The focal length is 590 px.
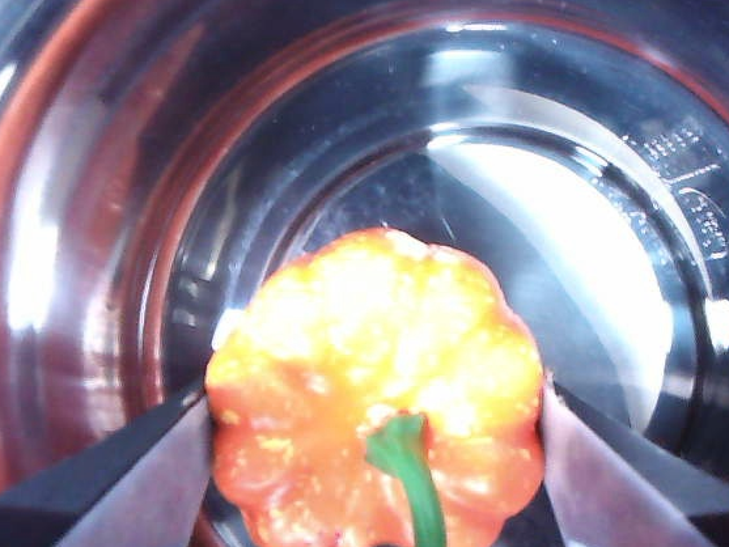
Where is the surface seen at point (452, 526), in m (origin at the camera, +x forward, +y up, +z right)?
(0.115, -0.050, 0.017)

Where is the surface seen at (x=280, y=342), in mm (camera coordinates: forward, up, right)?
(116, -14, -16)

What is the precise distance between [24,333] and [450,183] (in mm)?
122

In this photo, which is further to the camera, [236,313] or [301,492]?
[236,313]

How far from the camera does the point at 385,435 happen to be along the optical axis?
110 millimetres

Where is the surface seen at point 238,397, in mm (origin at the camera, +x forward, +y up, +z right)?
(115, -24, -24)

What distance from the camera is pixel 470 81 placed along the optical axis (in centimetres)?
16.6

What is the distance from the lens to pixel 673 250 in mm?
180

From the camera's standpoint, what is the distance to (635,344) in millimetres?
183

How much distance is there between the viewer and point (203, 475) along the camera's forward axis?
0.12 metres

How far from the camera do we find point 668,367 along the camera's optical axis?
0.18 meters

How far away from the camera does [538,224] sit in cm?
18.5

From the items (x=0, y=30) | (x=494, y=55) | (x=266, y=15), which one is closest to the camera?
(x=0, y=30)

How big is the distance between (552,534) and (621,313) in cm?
7.0

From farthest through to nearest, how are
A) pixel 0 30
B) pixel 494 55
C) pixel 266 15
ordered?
pixel 494 55, pixel 266 15, pixel 0 30

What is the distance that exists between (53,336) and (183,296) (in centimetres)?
3.5

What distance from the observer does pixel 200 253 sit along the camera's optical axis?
159mm

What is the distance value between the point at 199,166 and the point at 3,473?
8.0 cm

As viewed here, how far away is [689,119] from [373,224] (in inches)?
3.65

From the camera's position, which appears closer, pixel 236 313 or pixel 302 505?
pixel 302 505

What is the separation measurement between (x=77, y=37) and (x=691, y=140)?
0.15 meters

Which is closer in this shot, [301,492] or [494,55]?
[301,492]

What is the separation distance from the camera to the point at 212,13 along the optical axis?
0.12 m
